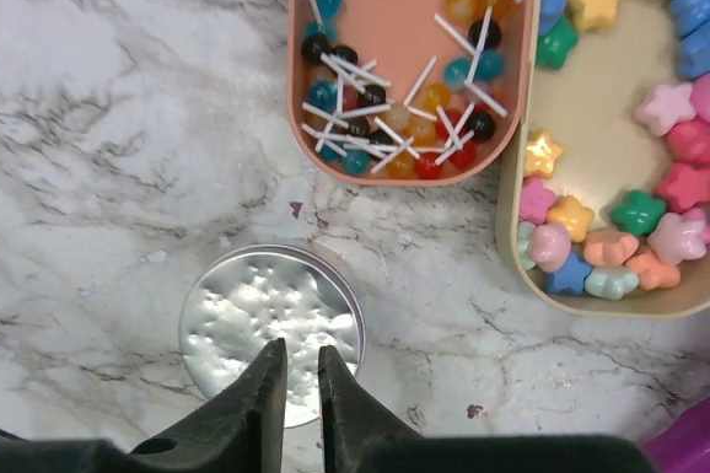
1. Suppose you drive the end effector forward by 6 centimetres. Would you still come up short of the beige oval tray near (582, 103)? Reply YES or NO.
YES
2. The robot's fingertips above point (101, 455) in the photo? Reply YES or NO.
YES
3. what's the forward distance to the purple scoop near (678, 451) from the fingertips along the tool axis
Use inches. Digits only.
0.4
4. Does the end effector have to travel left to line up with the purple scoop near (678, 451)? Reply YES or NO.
NO
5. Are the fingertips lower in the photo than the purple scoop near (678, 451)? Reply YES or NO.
NO
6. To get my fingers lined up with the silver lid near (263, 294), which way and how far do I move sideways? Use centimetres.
left 1.9
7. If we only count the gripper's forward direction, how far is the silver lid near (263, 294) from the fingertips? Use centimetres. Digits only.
5.4
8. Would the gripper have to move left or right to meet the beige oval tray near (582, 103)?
right
